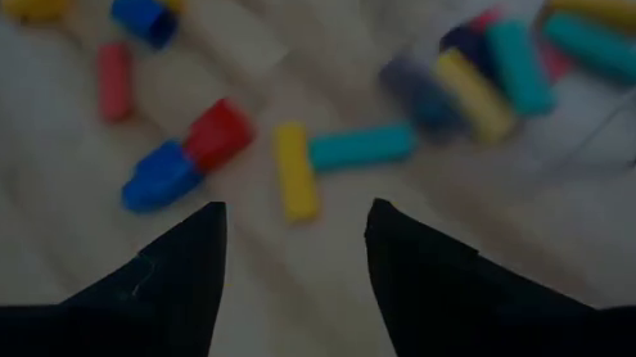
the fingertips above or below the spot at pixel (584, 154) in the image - below
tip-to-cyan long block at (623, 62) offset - right by 251 mm, up by 8 mm and forward by 203 mm
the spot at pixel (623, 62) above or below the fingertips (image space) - above
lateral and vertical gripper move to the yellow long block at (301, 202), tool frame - right by 20 mm and down by 89 mm
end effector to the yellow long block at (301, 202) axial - 174 mm
